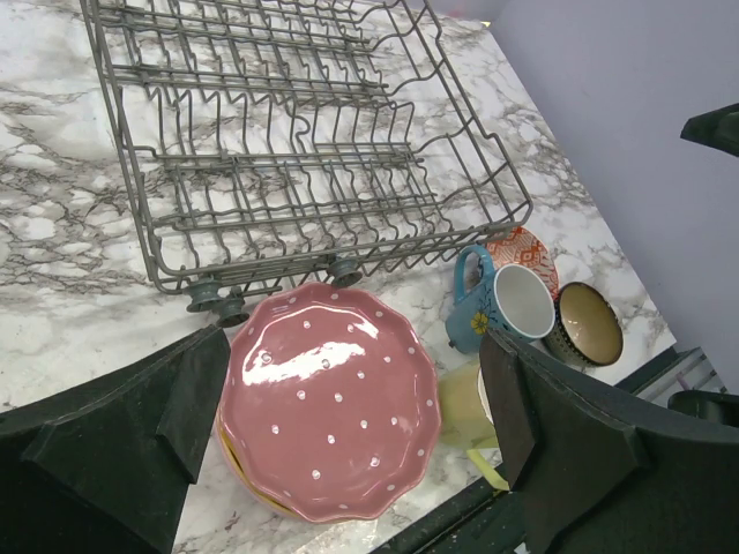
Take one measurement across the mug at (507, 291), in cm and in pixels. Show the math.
Physical size ~ 9.9 cm
Edge pixels: (454, 303), (544, 284)
Size in pixels = sqrt((544 - 454)**2 + (303 - 284)**2) = 92 px
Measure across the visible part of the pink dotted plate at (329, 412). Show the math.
Physical size ~ 19.4 cm
Edge pixels: (309, 519), (354, 289)
Size in pixels = sqrt((354 - 309)**2 + (519 - 289)**2) = 234 px
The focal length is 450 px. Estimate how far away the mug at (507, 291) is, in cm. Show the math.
Depth = focal length * physical size / size in pixels = 450 * 9.9 / 92 = 48.4 cm
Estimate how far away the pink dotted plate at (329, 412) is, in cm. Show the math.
Depth = focal length * physical size / size in pixels = 450 * 19.4 / 234 = 37.3 cm
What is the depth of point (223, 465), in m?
0.369
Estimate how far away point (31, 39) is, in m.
0.446
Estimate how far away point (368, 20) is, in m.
0.724
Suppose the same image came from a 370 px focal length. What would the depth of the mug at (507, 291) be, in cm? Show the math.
Depth = focal length * physical size / size in pixels = 370 * 9.9 / 92 = 39.8 cm
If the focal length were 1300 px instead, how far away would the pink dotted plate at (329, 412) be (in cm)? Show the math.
Depth = focal length * physical size / size in pixels = 1300 * 19.4 / 234 = 107.8 cm
